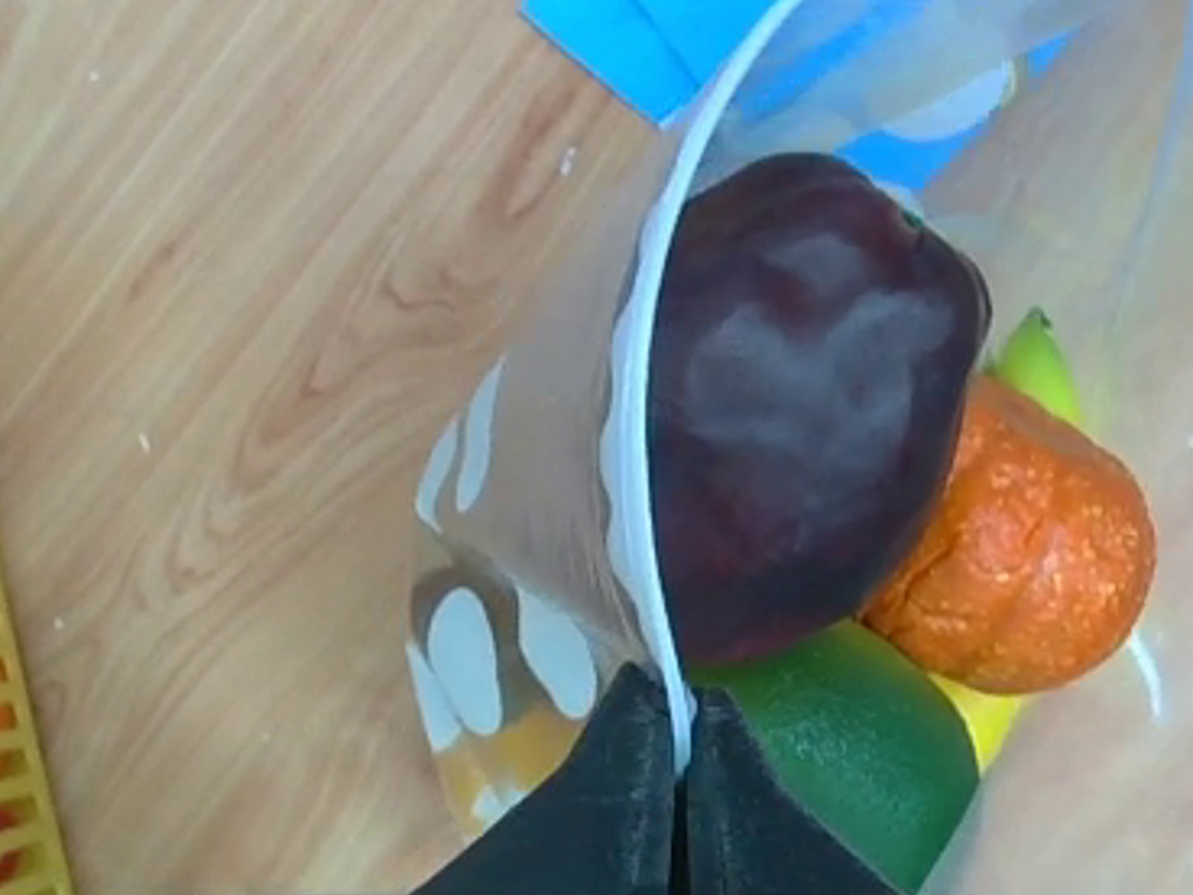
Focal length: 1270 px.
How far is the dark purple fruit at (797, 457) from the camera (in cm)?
19.2
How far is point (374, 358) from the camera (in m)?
0.410
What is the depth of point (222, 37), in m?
0.420
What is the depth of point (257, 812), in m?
0.401
